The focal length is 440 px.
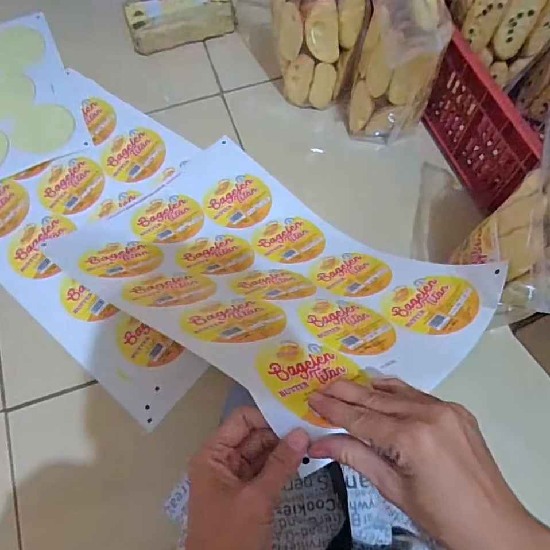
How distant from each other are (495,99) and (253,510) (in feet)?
1.68

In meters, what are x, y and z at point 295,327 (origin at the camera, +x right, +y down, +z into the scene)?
(0.019, 0.049, 0.405)

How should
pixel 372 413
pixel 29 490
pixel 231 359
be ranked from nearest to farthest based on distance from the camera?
pixel 372 413 → pixel 231 359 → pixel 29 490

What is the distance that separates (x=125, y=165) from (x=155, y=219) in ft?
0.40

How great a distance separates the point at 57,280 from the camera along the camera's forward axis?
59.6 centimetres

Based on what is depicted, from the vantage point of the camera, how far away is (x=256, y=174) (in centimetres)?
65.5

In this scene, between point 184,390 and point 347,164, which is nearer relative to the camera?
point 184,390

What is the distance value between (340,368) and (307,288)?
13.8 cm

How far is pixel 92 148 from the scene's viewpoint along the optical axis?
670 mm

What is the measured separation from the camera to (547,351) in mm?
529

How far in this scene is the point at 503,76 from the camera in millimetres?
607

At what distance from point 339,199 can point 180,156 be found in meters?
0.25

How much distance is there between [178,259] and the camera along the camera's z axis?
0.55 m

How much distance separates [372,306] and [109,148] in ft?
1.54

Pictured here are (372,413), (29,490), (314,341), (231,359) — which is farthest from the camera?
(29,490)

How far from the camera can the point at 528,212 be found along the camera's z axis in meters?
0.42

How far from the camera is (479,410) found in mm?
584

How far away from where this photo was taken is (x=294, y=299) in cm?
45.5

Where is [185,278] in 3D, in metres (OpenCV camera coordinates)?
(-0.102, 0.004, 0.500)

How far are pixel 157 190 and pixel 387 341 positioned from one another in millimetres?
404

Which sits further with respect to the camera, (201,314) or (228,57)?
(228,57)

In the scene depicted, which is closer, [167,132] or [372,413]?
[372,413]

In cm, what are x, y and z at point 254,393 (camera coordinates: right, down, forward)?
(-1.5, 8.4, 30.9)
